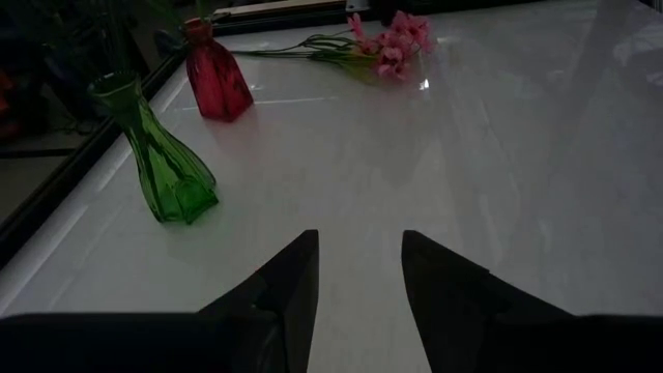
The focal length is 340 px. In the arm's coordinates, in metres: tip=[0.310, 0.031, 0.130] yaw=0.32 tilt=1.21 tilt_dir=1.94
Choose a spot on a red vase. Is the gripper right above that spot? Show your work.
Red vase: at (224, 98)
Where the gripper would land: below the picture
Gap right in the picture ≈ -0.154 m
Gap up in the picture ≈ 0.300 m
Picture right, in the arm's axes = (cos(yaw), sin(yaw)) = (cos(0.32), sin(0.32)) = (0.949, 0.315)
Picture up, in the arm's axes = (-sin(yaw), cos(yaw)) = (-0.315, 0.949)
Move = gap right × picture right + gap up × picture up = -0.154 × (0.949, 0.315) + 0.300 × (-0.315, 0.949) = (-0.241, 0.236) m
New position = tip + move = (0.310, 0.031) + (-0.241, 0.236) = (0.069, 0.267) m
Length of the move = √((-0.241)² + 0.236²) = 0.337 m
Lined up (within 0.02 m)? 0.337 ≥ 0.02, so no
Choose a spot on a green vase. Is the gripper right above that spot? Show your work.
Green vase: at (178, 181)
Where the gripper would land: below the picture
Gap right in the picture ≈ -0.157 m
Gap up in the picture ≈ 0.151 m
Picture right, in the arm's axes = (cos(yaw), sin(yaw)) = (cos(0.32), sin(0.32)) = (0.949, 0.315)
Picture up, in the arm's axes = (-sin(yaw), cos(yaw)) = (-0.315, 0.949)
Move = gap right × picture right + gap up × picture up = -0.157 × (0.949, 0.315) + 0.151 × (-0.315, 0.949) = (-0.197, 0.094) m
New position = tip + move = (0.310, 0.031) + (-0.197, 0.094) = (0.113, 0.125) m
Length of the move = √((-0.197)² + 0.094²) = 0.218 m
Lined up (within 0.02 m)? 0.218 ≥ 0.02, so no
